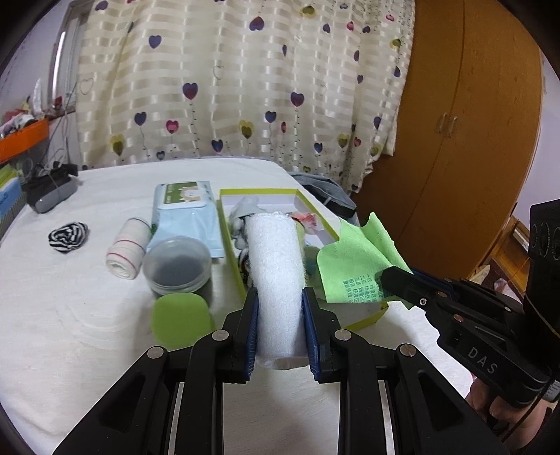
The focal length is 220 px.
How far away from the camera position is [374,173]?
3.312ft

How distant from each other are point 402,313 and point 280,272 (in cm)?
23.4

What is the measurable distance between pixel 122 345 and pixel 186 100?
0.741 m

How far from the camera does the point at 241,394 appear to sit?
151 mm

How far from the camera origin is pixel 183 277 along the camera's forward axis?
0.176 metres

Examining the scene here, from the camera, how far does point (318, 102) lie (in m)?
0.761

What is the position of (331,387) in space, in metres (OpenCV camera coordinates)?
(0.050, 0.144, 0.167)

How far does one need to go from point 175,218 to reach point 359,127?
0.946 m

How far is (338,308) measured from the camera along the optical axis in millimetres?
243

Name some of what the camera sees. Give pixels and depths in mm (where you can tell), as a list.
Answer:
- rolled white towel (276, 265): 117 mm
- green-rimmed box (259, 191)
- white bed (69, 332)
- wipes pack (184, 207): 238 mm
- clear lidded tub (177, 264)
- black-and-white sock ball (68, 236)

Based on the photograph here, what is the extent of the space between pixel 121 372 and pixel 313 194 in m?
0.740

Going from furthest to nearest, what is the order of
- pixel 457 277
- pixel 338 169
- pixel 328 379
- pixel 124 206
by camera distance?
pixel 338 169, pixel 457 277, pixel 124 206, pixel 328 379

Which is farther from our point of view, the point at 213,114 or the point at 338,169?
the point at 338,169

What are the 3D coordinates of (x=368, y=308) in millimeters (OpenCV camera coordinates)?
(113, 90, 249)

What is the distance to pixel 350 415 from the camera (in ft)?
0.135

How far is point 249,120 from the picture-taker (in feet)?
2.330

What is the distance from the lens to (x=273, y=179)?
0.518 m

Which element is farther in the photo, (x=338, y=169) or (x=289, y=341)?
(x=338, y=169)
